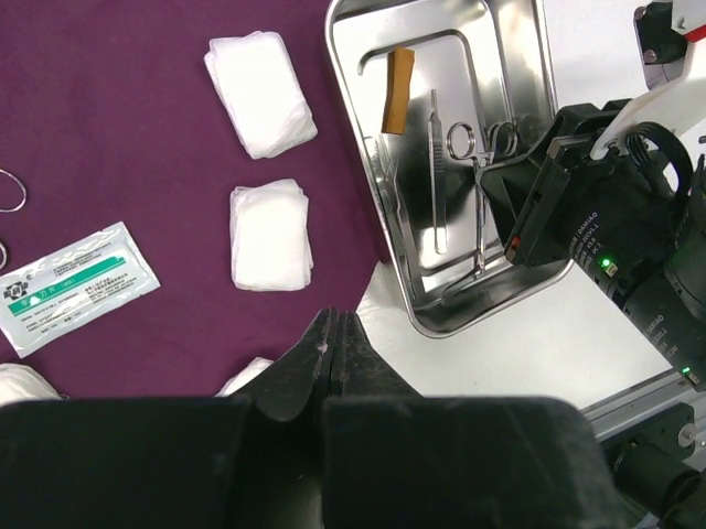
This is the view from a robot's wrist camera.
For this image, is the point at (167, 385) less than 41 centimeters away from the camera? Yes.
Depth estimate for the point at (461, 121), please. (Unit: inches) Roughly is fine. 13 inches.
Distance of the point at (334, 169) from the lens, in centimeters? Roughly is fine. 31 centimeters.
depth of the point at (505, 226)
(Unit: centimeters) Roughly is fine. 30 centimeters.
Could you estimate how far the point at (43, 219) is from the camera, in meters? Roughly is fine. 0.26 meters.
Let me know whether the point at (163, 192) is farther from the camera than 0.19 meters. Yes.
